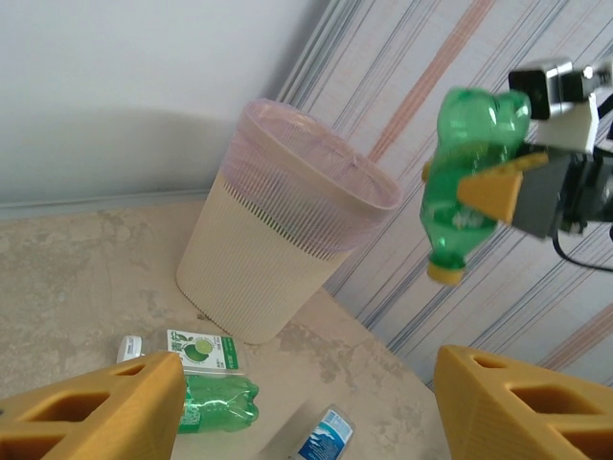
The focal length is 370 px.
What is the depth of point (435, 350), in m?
0.805
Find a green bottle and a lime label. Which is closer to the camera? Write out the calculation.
Green bottle: at (482, 125), depth ≈ 26.3 cm
Lime label: at (198, 350), depth ≈ 47.4 cm
Comparison: 26.3 < 47.4
Closer: green bottle
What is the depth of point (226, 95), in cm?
82.6
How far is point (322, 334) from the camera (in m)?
0.704
